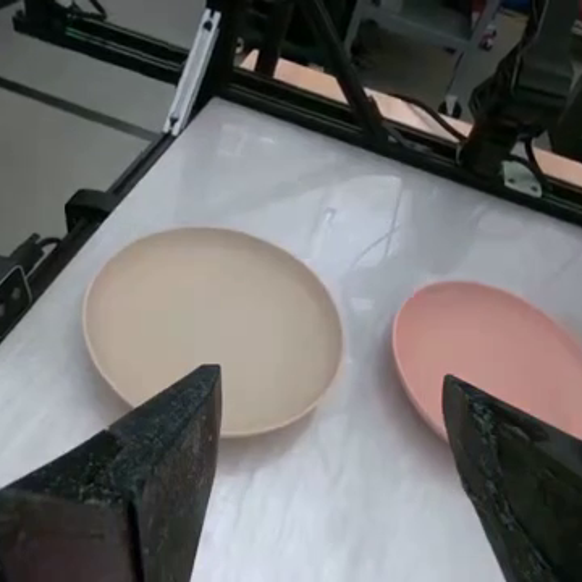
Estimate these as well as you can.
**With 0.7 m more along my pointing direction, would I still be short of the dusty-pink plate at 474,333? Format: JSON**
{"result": false}

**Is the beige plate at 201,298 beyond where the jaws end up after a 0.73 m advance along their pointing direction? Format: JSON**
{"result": false}

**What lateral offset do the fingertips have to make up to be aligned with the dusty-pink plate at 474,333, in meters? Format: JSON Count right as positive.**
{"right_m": 0.170}

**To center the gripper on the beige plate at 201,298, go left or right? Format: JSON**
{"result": "left"}

